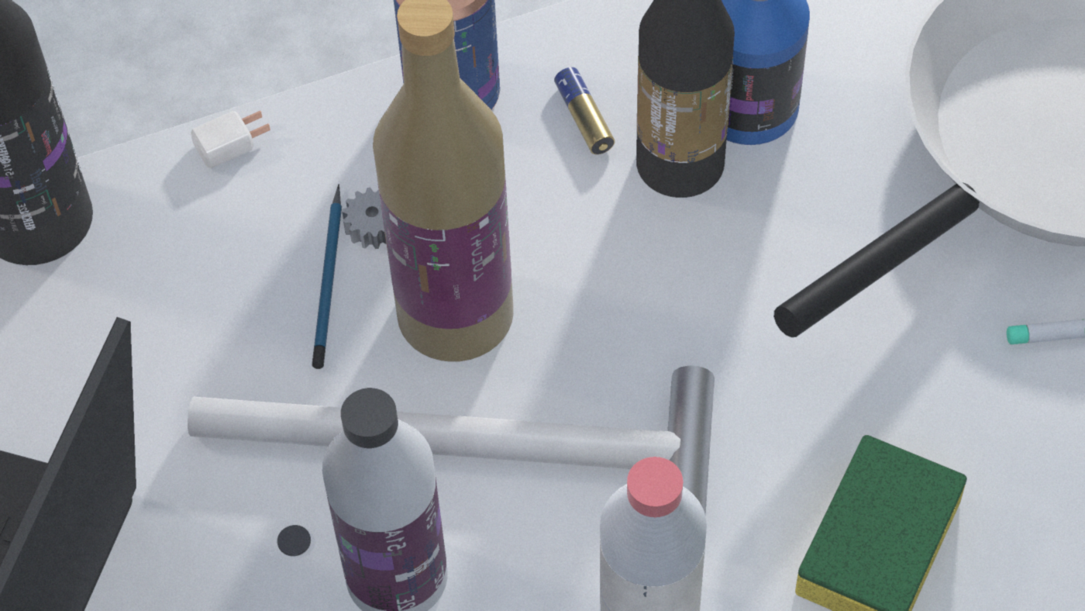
- The gear at pixel (364,219) is less than 3 m from camera, true? Reply YES or NO.
- YES
- depth check: point (149,356) beyond the bottle at pixel (652,542)? Reply YES or NO.
- YES
- For this image, determine the depth of point (1014,60). Use metres.
- 1.59 m
- I need to know which of the sponge at pixel (880,530) and point (1013,31) is farther from the camera.
- Point (1013,31)
- Not the pixel distance, the real one: how far is the bottle at pixel (652,542) from the sponge at pixel (880,530) in metres?
- 0.18 m
- I want to know how far point (667,67) is from the camera. Use metres.
- 1.43 m
- What is the depth value of point (1024,434) in metres?
- 1.44 m
